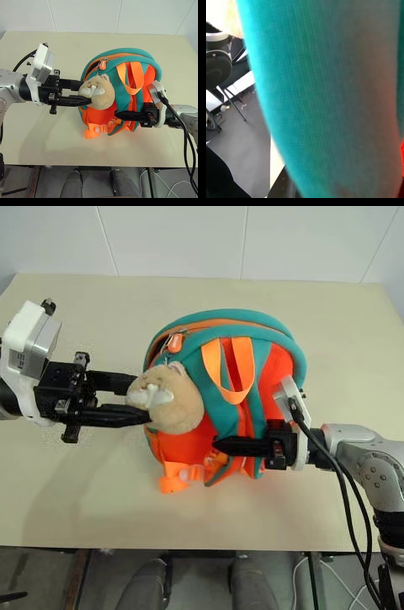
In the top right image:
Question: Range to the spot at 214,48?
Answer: Roughly 32.3cm.

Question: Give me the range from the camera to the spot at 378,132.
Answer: Roughly 5.8cm.

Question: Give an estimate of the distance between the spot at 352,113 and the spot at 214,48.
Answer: Roughly 30.3cm.

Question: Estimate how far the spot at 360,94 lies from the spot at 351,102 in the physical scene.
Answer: Roughly 0.3cm.

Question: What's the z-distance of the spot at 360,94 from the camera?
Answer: Roughly 5.6cm.

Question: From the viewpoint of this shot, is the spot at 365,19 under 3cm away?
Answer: No.

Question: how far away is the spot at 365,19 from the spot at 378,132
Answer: Roughly 2.6cm.

